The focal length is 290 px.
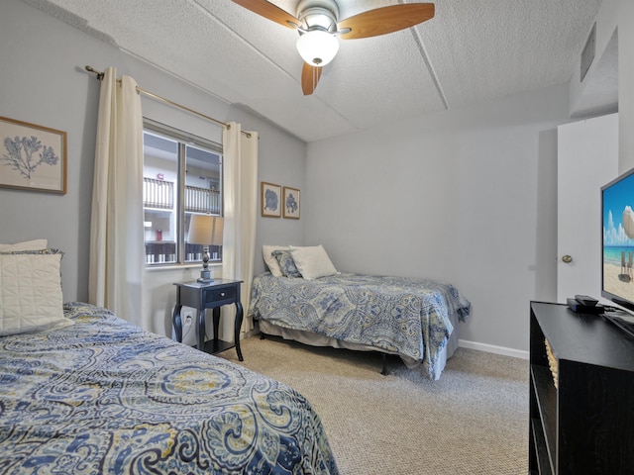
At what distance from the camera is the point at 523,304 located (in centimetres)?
283

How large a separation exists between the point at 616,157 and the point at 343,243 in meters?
2.66

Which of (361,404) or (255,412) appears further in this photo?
(361,404)

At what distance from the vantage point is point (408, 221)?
345 centimetres

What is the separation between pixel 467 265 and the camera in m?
3.10

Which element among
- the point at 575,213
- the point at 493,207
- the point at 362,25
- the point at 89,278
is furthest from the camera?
the point at 493,207

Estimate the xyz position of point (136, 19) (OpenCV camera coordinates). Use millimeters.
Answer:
(-1174, -1418, 1909)

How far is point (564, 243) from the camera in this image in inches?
97.5

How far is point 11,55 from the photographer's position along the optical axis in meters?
1.74

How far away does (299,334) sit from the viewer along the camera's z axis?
302 cm

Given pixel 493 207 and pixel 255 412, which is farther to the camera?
pixel 493 207

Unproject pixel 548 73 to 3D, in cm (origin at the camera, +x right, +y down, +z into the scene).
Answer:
(198, -140, 251)

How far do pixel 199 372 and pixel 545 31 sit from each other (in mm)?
2849

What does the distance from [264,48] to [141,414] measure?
235 centimetres

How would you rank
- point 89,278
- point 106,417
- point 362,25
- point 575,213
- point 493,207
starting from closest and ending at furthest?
1. point 106,417
2. point 362,25
3. point 89,278
4. point 575,213
5. point 493,207

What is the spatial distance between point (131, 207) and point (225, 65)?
53.4 inches

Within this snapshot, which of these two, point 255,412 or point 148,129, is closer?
point 255,412

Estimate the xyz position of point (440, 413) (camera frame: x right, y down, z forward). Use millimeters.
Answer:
(799, 1140, 1906)

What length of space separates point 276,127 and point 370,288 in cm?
236

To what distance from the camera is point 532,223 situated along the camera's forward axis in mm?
2789

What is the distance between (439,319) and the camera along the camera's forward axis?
229 cm

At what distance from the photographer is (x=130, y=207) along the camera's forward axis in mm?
2186

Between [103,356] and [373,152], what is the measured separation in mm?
3375
